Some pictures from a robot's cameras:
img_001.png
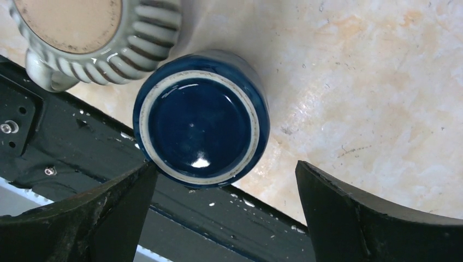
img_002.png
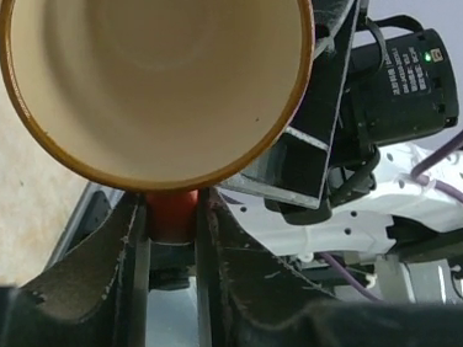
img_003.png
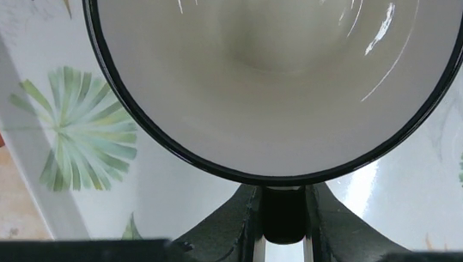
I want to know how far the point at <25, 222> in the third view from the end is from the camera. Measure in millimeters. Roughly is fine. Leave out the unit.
58
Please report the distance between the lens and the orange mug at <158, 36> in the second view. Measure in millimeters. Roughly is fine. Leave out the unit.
121
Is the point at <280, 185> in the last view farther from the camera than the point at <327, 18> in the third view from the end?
no
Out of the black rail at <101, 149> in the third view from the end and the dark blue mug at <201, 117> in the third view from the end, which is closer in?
dark blue mug
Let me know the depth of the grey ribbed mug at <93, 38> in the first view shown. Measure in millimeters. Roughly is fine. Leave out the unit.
129
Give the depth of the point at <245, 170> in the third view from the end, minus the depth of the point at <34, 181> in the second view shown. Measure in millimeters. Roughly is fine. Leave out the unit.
-394
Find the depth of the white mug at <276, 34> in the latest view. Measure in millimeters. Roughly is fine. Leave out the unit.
125
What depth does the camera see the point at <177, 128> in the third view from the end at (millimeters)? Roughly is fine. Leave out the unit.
137
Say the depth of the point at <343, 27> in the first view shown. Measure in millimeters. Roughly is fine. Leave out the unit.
191
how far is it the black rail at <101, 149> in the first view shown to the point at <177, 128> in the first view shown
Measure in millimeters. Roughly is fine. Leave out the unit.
141
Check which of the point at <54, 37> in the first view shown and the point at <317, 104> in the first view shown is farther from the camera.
point at <317, 104> in the first view shown
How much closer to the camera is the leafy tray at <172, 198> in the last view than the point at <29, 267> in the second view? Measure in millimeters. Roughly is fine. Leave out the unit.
277
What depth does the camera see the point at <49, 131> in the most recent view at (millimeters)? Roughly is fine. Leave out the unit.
222
